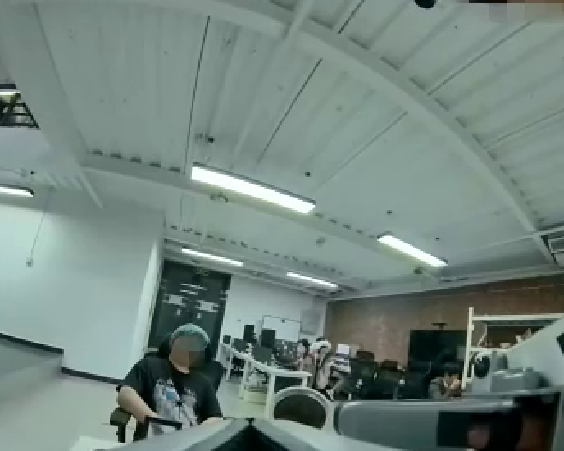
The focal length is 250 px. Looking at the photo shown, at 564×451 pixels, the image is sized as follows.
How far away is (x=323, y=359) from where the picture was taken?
3.49m

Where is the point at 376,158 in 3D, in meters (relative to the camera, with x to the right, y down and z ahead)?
(0.877, -0.652, 2.369)

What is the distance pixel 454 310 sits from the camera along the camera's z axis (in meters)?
3.74

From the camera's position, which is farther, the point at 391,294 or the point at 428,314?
the point at 391,294

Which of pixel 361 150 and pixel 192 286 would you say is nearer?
pixel 361 150

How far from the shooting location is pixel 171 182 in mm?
2831

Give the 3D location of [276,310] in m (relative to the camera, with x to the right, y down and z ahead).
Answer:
(-0.093, 1.649, 4.634)

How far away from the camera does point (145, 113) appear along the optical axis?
2123 millimetres

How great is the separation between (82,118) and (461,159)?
11.698 feet

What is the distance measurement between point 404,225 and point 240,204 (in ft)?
7.18

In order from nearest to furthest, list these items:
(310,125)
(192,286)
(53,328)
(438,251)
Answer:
(310,125), (53,328), (438,251), (192,286)

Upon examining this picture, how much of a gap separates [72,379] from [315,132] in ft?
14.31

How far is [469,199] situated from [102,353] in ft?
17.19

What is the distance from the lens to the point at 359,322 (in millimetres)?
5163

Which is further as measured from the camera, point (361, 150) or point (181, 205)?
point (181, 205)

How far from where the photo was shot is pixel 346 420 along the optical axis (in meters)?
0.12

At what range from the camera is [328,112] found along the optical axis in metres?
2.01

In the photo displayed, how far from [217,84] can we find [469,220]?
3.10 metres

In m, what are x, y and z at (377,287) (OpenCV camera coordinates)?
(2.039, 1.224, 4.990)

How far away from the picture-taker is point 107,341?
2.88 meters

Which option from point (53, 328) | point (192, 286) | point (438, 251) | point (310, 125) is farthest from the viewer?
point (192, 286)

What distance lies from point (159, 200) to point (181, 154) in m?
1.31

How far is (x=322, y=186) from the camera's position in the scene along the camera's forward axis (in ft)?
9.46
